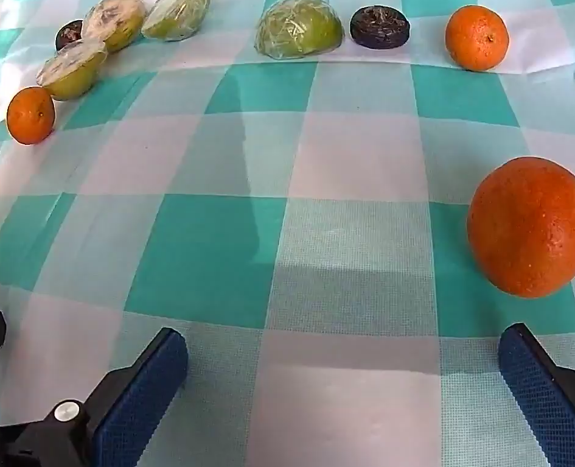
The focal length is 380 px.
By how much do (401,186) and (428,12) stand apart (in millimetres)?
164

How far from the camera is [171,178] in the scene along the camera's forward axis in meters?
0.168

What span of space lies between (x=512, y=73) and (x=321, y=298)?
0.188 metres

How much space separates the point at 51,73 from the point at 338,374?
26.9 cm

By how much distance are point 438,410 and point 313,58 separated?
20.3 cm

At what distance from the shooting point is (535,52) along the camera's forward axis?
0.593 feet

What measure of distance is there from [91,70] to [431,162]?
231 mm

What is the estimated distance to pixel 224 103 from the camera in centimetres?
19.8

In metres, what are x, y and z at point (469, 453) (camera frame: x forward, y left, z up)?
(0.087, -0.051, -0.066)

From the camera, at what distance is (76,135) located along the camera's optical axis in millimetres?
207

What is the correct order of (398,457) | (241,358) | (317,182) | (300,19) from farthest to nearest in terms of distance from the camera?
1. (300,19)
2. (317,182)
3. (241,358)
4. (398,457)

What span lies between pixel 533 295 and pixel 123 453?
0.126 metres

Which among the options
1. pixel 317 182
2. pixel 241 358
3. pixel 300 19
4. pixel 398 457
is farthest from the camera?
pixel 300 19

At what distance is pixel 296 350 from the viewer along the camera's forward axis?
11.5cm

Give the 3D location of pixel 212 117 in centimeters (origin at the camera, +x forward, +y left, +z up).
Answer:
(19.2, 4.1, 6.1)

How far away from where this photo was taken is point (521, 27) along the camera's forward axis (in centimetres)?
18.8

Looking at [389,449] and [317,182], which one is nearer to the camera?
[389,449]

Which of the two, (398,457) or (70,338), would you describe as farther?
(70,338)

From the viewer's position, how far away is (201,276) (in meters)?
0.136

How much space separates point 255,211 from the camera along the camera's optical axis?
150 millimetres

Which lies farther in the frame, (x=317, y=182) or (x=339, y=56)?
(x=339, y=56)

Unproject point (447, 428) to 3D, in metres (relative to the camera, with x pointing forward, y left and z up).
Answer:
(0.093, -0.045, -0.058)

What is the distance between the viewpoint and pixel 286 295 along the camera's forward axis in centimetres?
12.7
